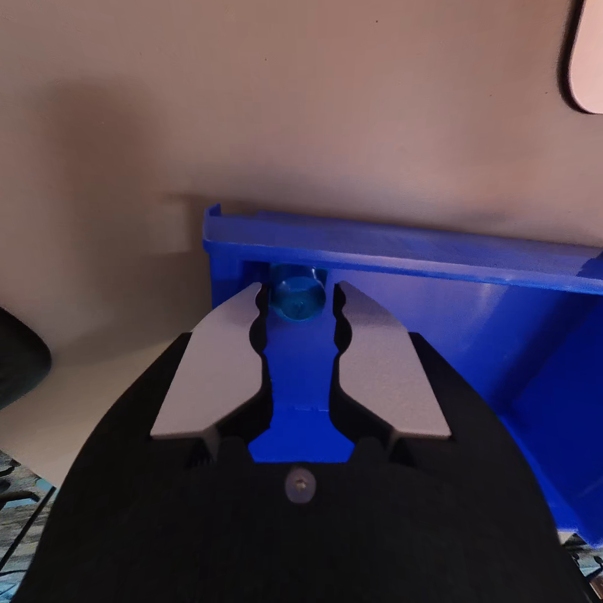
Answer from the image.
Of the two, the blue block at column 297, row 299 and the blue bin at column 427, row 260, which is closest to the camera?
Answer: The blue bin.
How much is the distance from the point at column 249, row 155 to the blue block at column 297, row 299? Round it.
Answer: Around 0.09 m.
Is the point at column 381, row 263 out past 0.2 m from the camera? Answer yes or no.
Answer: No.
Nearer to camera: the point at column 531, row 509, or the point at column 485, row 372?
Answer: The point at column 531, row 509.
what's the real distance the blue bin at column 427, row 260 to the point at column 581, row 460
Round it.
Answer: Around 0.27 m.
